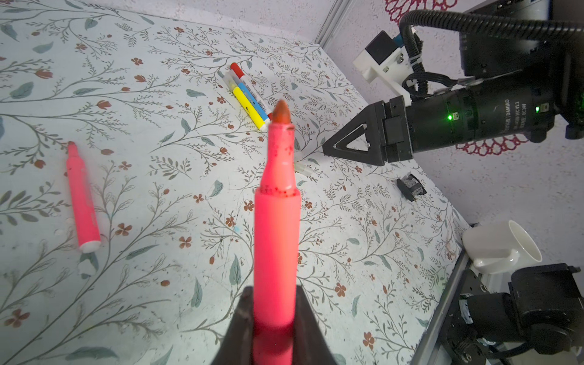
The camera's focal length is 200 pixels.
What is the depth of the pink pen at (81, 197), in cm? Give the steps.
True span ≈ 12.2 cm
Opposite edges: (72, 141), (91, 252)
Span in the image = √((91 - 72)² + (252 - 141)²) = 113 px
Depth = focal length × true span / span in the image = 200 × 12.2 / 113 = 21.6 cm
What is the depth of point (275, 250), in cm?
6.4
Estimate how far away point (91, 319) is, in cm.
17.5
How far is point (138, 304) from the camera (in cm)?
19.3
